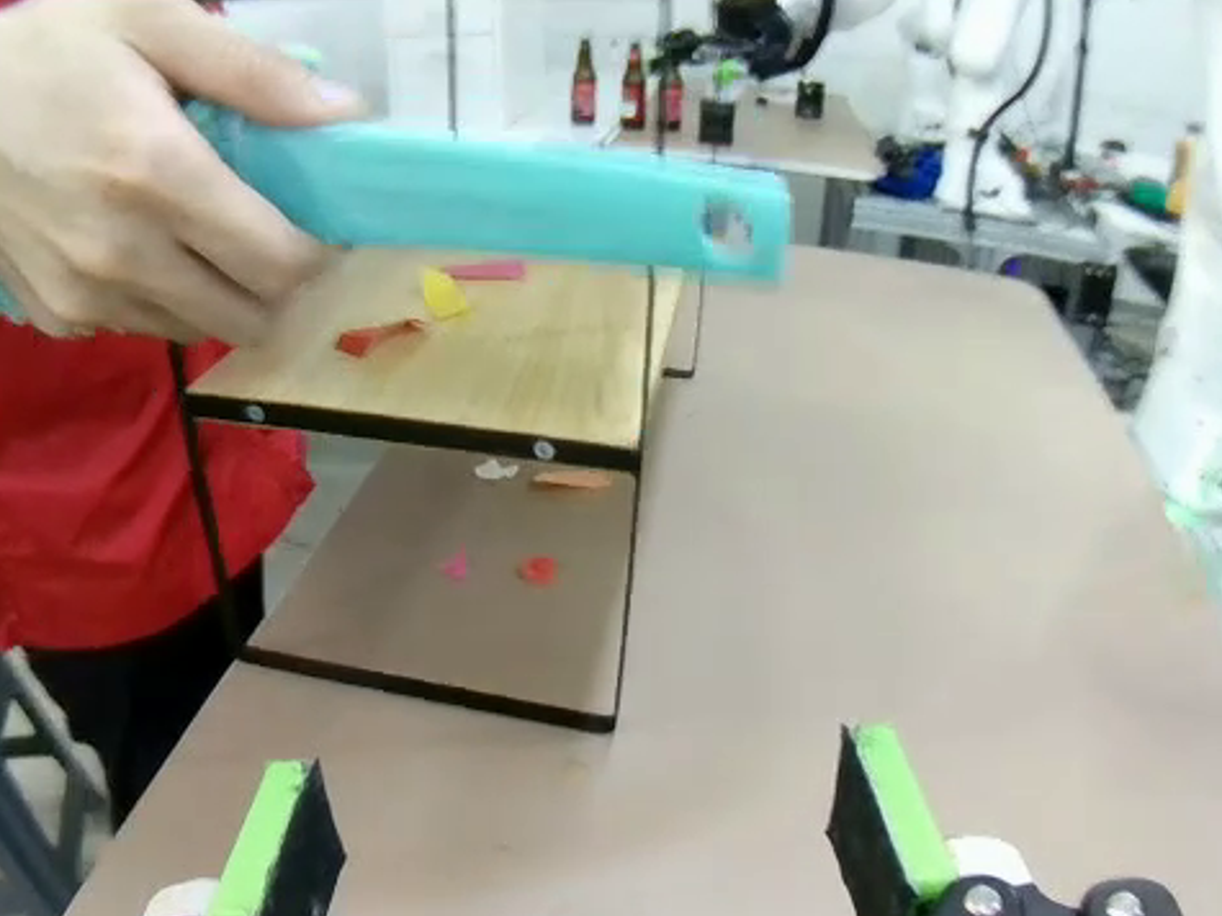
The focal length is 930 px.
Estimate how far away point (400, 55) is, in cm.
202.6
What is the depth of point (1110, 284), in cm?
176.0
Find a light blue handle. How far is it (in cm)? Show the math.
Pixel: (361, 186)
Opposite edges: (480, 250), (492, 142)
Size in pixels = √((492 − 480)² + (250 − 142)²) = 109 px
Physical size ≈ 2.7 cm
Depth = focal length × physical size ÷ size in pixels = 930 × 2.7 ÷ 109 = 23.0 cm
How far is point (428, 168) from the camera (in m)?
0.216
